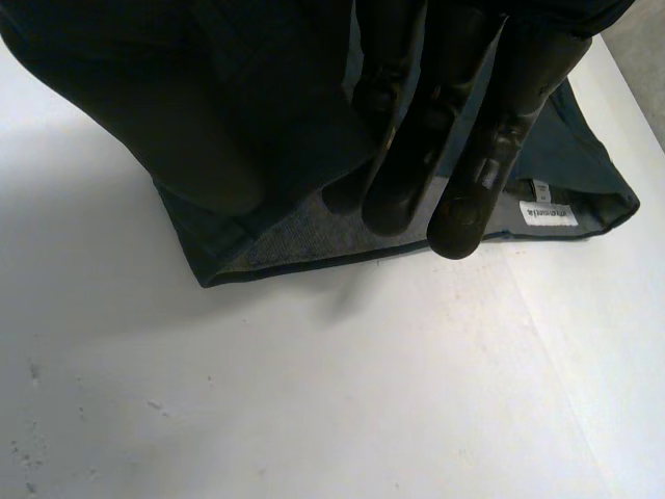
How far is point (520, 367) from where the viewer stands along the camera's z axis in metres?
0.215

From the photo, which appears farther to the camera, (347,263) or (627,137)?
(627,137)

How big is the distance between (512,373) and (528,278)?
65 millimetres

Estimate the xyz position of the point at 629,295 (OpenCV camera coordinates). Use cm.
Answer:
(23.6, 3.9, 31.9)

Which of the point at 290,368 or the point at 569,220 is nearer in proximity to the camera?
the point at 290,368

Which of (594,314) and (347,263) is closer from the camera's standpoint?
(347,263)

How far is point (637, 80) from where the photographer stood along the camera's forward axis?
0.604 meters

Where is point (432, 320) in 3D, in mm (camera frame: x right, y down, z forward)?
(49, 35, 192)

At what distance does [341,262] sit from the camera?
174 millimetres

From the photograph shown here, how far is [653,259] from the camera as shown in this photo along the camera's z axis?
1.249 feet

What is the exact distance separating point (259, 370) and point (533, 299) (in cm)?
17.7

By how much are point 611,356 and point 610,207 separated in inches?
4.92

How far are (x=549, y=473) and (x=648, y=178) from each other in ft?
1.546

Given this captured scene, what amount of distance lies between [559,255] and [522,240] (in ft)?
0.129

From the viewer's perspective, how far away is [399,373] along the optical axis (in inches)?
6.78

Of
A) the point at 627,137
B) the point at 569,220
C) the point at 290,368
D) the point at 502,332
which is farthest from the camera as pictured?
the point at 627,137

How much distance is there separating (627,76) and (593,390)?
0.581 metres

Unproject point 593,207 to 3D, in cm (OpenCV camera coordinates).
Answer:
(21.1, -3.1, 32.2)

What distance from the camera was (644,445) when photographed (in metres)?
0.256

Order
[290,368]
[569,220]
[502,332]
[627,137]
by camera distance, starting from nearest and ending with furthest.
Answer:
[290,368]
[502,332]
[569,220]
[627,137]

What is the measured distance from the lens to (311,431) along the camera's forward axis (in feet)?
0.473

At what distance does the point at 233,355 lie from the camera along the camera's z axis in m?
0.139

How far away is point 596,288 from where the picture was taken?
0.956ft
